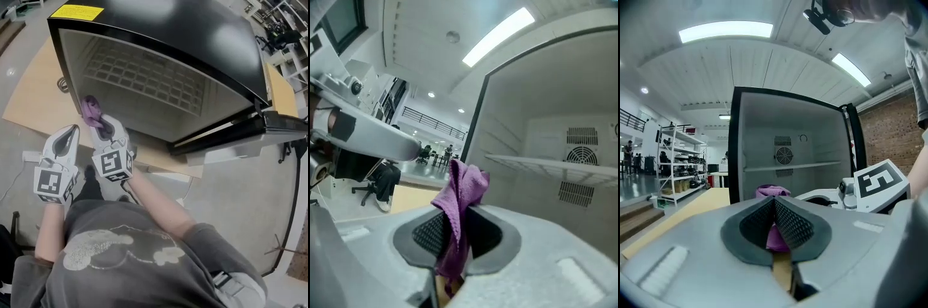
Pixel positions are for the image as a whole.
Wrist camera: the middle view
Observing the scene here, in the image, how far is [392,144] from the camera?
0.226ft

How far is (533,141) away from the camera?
281 mm

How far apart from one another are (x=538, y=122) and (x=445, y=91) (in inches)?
107.40

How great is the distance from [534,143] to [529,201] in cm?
17.7

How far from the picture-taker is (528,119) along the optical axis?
295mm

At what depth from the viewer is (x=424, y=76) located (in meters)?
1.985

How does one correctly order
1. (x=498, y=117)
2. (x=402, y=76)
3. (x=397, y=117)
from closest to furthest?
(x=498, y=117), (x=402, y=76), (x=397, y=117)

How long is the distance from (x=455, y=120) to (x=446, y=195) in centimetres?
447.1

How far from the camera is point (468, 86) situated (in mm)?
2067

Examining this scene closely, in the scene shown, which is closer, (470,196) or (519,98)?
(470,196)

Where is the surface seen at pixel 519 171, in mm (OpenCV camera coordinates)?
(178, 58, 288)

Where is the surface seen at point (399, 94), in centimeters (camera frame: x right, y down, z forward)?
(-331.0, -308.9, 395.0)

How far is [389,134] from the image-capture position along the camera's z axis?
6.5 centimetres

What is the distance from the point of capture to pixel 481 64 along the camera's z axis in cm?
141.4

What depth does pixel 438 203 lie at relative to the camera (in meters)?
0.080

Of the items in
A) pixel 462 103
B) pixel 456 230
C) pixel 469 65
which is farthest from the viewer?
pixel 462 103

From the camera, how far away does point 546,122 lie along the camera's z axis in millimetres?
250

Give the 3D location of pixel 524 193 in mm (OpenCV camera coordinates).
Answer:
(183, 118, 256)

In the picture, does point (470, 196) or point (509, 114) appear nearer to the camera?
point (470, 196)

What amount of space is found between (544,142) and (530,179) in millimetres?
119

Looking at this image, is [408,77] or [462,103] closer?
[408,77]

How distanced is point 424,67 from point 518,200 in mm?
2793

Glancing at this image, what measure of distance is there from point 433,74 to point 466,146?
104.98 inches
